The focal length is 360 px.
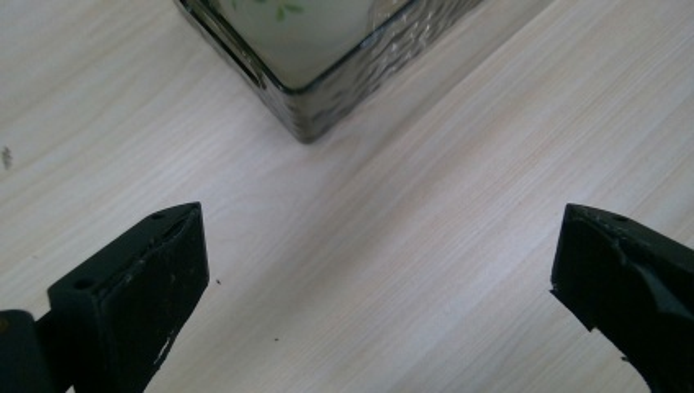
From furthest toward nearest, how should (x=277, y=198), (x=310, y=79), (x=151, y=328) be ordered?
(x=277, y=198)
(x=310, y=79)
(x=151, y=328)

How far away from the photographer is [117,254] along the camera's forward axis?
0.217 ft

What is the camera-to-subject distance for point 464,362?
0.694 ft

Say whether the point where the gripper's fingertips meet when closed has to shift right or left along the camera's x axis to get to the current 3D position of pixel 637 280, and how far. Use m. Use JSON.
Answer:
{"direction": "right", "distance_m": 0.045}

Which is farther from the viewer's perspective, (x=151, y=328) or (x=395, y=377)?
(x=395, y=377)

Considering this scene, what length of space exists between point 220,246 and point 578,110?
0.258m

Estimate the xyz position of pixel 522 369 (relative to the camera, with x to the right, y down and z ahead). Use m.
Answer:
(0.105, 0.103, 0.211)

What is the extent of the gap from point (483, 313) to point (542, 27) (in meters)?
0.208

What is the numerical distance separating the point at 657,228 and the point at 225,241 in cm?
27.9

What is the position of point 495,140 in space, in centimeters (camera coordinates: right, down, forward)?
(10.0, -3.8, 23.9)

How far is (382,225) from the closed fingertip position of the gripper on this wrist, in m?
0.115

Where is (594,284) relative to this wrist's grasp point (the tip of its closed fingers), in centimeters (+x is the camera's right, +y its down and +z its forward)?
(4.5, 1.2, -3.6)

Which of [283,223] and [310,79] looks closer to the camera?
[310,79]

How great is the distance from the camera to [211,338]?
0.213 metres

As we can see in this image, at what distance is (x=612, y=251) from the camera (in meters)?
0.072

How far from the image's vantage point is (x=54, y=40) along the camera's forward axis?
0.831ft

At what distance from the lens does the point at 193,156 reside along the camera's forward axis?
0.236m

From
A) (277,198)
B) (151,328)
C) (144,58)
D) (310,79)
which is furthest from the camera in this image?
(144,58)

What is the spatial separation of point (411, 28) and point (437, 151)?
78 mm

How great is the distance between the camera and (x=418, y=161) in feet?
0.774

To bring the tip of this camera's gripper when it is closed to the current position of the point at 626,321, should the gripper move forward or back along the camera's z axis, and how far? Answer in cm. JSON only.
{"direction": "back", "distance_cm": 4.4}

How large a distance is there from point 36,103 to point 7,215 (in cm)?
7.8

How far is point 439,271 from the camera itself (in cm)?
22.2

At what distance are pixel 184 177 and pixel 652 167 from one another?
312mm

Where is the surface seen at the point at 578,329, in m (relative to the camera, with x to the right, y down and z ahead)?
(0.142, 0.082, 0.216)

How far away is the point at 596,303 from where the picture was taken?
0.077 m

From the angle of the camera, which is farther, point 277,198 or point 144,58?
point 144,58
